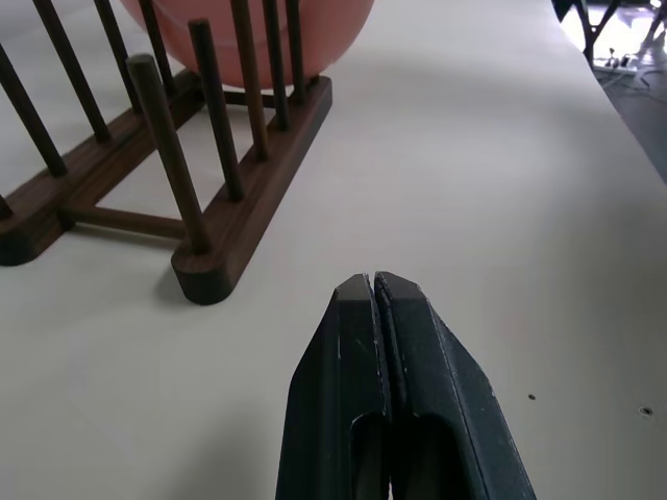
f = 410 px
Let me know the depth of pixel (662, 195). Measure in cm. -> Depth: 24.6 cm.
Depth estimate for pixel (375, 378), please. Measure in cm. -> Around 6.3 cm.
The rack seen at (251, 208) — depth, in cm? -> I'd say 20.7 cm.
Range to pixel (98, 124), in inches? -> Looks like 9.9 in.
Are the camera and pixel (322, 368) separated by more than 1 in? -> yes
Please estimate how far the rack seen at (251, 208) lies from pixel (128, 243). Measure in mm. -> About 67 mm, straight-line.
